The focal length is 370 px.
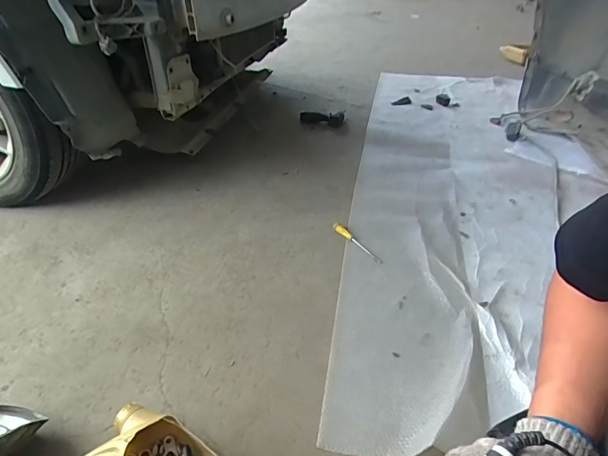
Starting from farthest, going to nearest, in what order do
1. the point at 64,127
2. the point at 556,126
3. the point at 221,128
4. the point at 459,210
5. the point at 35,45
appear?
the point at 556,126
the point at 221,128
the point at 459,210
the point at 64,127
the point at 35,45

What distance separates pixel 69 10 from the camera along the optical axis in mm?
887

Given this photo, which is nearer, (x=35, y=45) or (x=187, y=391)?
(x=187, y=391)

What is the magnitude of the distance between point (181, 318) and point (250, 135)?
90.2cm

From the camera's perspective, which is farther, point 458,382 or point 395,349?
point 395,349

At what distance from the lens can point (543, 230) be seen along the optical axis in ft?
3.948

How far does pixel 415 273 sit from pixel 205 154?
0.946 metres

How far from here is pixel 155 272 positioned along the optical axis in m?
1.044

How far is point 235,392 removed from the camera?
765 mm

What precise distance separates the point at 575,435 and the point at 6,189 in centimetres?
149.9

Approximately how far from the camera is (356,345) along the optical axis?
859mm

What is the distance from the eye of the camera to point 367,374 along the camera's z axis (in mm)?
804

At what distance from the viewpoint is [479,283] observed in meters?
1.013

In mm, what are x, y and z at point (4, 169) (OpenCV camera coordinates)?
(-948, -185, 1183)

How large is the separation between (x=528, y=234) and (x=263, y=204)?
0.866m

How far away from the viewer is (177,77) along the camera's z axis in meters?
1.180

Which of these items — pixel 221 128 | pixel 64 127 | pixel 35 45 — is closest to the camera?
pixel 35 45

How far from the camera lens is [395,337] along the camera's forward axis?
881mm

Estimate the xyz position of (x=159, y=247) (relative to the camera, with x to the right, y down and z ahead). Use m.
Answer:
(-0.433, 0.058, 1.121)

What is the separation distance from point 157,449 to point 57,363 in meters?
0.333

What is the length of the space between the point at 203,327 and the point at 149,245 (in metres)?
0.370

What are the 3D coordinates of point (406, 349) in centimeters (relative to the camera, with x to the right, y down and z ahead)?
(23.5, 27.8, 85.5)

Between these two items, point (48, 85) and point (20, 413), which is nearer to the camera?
point (20, 413)
